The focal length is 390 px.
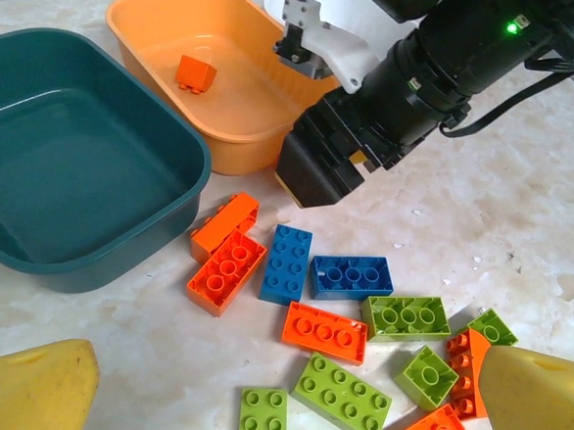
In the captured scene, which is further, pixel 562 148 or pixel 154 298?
pixel 562 148

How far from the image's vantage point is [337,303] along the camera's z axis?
12.60 inches

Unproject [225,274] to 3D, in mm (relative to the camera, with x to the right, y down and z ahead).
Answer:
(-47, 46, 296)

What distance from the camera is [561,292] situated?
36.9 cm

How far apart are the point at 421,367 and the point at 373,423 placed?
0.188 feet

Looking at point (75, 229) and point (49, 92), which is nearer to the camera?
point (75, 229)

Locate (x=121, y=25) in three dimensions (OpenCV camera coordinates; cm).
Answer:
(-17.6, -20.1, 41.0)

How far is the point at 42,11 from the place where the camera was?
476 millimetres

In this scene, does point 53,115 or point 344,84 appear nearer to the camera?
point 344,84

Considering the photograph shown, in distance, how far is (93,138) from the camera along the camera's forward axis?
1.214ft

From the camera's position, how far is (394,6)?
0.202 m

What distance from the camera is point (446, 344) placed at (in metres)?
0.313

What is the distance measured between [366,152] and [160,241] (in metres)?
0.171

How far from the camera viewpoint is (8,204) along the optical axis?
0.316 meters

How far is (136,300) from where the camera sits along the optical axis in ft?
0.962

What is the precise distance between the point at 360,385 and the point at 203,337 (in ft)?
0.391

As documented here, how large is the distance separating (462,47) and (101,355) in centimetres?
29.9

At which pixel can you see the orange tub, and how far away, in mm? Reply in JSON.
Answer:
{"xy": [223, 101], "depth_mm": 435}
